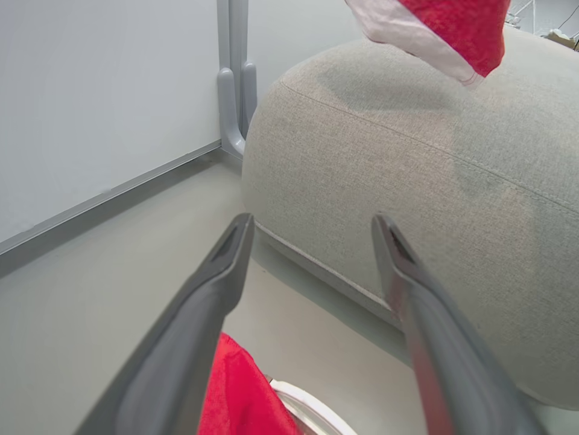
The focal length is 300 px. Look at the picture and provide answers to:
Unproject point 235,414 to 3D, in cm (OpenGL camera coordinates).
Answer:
(-4.6, -17.2, -26.0)

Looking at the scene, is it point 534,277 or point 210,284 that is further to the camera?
point 534,277

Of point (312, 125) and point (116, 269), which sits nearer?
point (312, 125)

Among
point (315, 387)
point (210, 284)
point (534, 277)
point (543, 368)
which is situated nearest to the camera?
point (210, 284)

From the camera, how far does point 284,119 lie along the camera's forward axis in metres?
0.357

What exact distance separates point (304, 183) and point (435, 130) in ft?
0.519

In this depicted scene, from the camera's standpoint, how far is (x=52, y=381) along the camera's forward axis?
0.393 m

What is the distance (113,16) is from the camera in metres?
0.405

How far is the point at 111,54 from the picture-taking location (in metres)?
0.431

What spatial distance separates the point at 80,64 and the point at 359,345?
0.588m

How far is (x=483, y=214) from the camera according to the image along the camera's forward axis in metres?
0.271

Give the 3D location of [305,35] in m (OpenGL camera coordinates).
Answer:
(0.044, 0.483, -0.756)

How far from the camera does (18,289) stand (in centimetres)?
47.4

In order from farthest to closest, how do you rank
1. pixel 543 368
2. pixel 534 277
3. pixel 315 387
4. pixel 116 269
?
1. pixel 116 269
2. pixel 315 387
3. pixel 543 368
4. pixel 534 277

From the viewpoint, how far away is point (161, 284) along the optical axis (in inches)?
20.11

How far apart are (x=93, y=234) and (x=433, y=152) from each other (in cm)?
59.6

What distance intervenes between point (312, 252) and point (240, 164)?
0.432 m

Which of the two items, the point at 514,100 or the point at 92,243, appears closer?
the point at 514,100

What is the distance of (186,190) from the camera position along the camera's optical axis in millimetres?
682

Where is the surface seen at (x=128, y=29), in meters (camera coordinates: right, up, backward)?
(-0.239, 0.280, -0.431)

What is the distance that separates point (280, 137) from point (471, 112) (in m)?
0.218

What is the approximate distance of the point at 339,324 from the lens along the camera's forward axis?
49.5 centimetres

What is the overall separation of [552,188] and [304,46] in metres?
0.710
